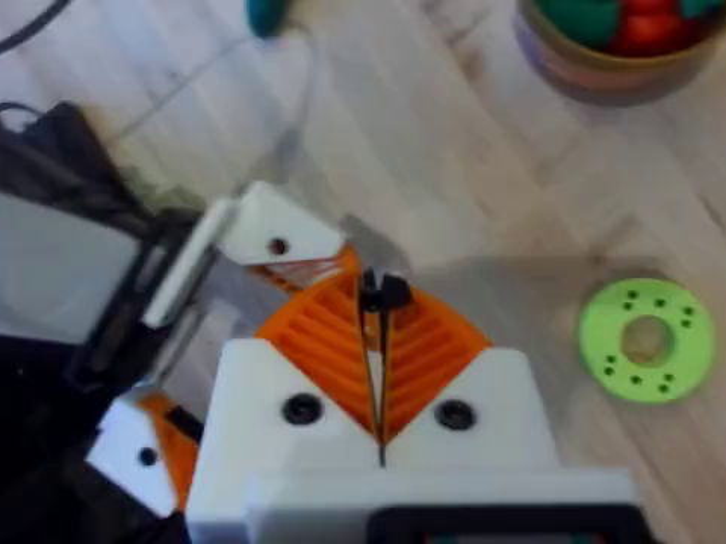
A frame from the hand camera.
| the spot at pixel (x=560, y=408) depth from viewpoint | 16.5 inches |
| distance from the spot at pixel (x=560, y=204) to the spot at pixel (x=693, y=76) | 5.1 inches |
| measured depth of the spot at pixel (x=394, y=52) | 16.9 inches |
| estimated depth of the spot at pixel (x=148, y=437) | 11.1 inches |
